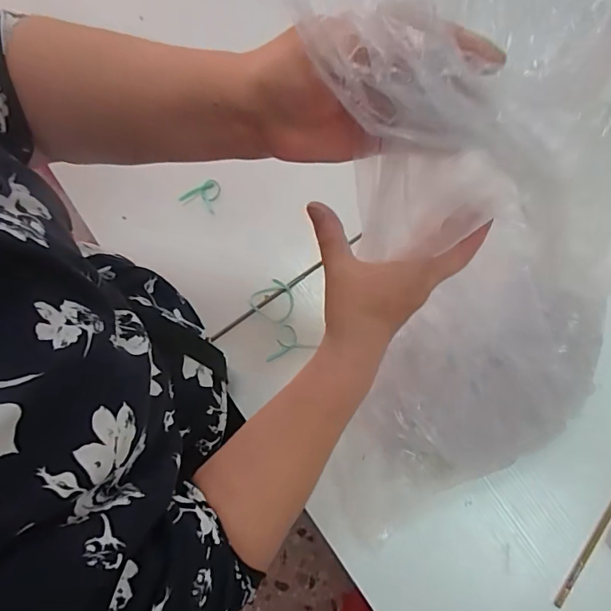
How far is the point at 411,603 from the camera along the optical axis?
1.621 feet

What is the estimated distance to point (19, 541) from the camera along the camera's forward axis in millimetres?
202

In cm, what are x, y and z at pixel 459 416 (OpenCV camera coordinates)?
(17.3, 12.2, 47.6)

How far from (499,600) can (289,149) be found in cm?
51.8

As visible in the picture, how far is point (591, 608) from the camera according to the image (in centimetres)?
46.3

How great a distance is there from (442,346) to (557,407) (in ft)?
0.472

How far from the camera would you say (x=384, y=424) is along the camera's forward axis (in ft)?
1.674

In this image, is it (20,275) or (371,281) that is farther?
(371,281)

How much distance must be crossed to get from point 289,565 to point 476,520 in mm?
833

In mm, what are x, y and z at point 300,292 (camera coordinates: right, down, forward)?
(-1, -18, 606)

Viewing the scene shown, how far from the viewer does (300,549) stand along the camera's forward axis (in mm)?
1185

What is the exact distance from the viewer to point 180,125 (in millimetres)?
301

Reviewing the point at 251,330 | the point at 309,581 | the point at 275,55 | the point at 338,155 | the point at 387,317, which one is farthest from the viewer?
the point at 309,581

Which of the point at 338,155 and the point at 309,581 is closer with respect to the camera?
the point at 338,155

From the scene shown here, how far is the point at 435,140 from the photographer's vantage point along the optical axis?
0.222 metres

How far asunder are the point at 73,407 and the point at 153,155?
18.9 centimetres

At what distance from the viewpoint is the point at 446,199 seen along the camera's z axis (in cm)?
31.7

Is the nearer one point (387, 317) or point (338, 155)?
point (338, 155)

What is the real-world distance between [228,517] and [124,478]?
0.088m

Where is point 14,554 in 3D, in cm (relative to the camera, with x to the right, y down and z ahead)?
(-11.7, 10.2, 19.8)

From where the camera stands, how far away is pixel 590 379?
465 mm

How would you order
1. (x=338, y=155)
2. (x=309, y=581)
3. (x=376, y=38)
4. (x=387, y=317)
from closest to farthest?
(x=376, y=38)
(x=338, y=155)
(x=387, y=317)
(x=309, y=581)

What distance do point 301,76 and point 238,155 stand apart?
9.2 cm
